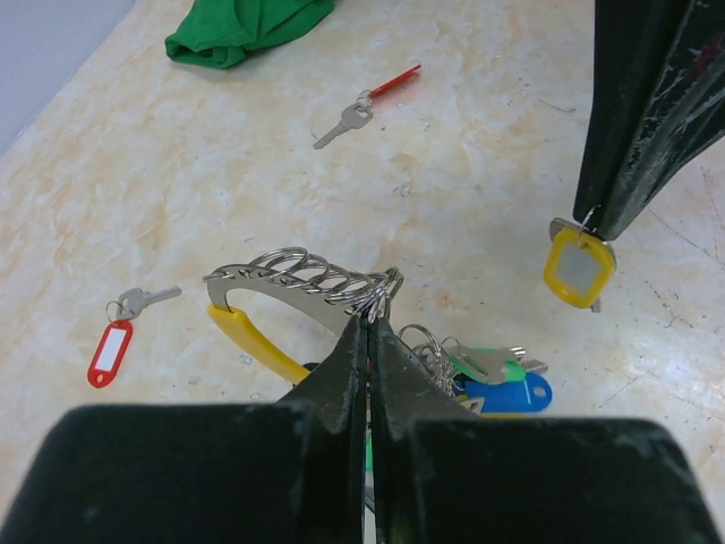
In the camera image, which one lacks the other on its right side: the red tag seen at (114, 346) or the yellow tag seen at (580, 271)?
the yellow tag

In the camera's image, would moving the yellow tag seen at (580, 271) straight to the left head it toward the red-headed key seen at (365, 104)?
yes

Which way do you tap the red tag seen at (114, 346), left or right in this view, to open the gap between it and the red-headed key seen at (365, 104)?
left

